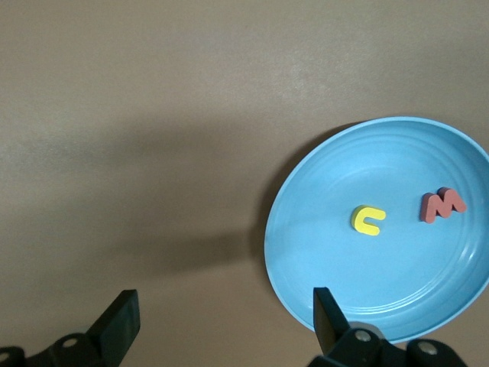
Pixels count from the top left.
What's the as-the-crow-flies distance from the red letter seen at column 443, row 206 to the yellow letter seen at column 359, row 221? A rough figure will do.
Close to 3 inches.

